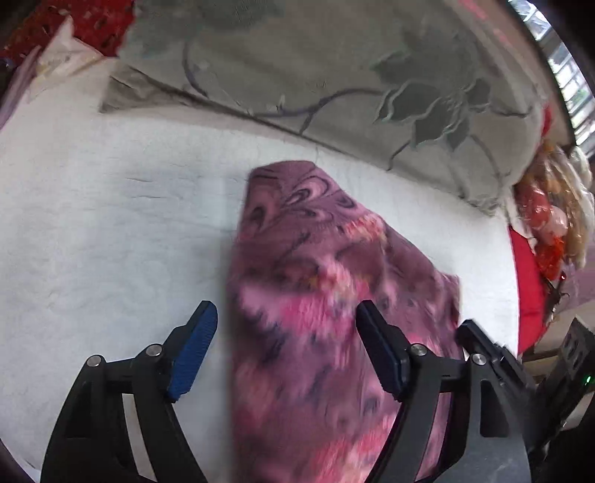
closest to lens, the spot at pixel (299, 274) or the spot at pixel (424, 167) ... the spot at pixel (299, 274)
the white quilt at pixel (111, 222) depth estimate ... 119 mm
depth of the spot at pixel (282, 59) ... 141 mm
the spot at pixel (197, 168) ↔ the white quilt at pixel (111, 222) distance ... 74 mm
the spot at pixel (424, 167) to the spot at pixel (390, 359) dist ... 230 mm
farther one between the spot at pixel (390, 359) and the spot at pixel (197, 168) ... the spot at pixel (197, 168)
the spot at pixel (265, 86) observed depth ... 155 mm
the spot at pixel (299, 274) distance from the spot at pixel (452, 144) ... 242 mm
